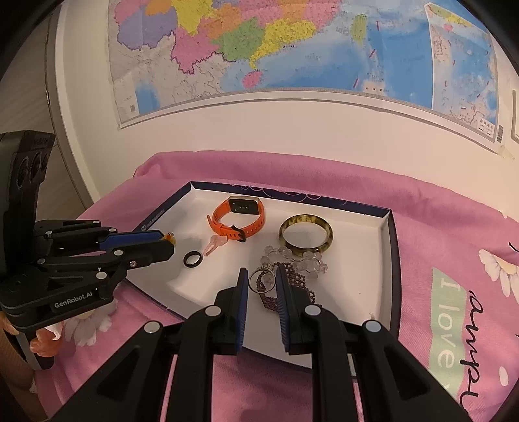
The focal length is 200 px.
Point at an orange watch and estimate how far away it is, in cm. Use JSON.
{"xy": [235, 204], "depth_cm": 26.4}
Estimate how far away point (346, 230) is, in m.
0.23
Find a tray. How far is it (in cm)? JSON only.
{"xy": [361, 287], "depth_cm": 16.8}
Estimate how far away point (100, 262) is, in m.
0.09
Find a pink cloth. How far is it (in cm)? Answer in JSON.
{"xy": [428, 230], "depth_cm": 19.3}
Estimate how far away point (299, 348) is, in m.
0.07
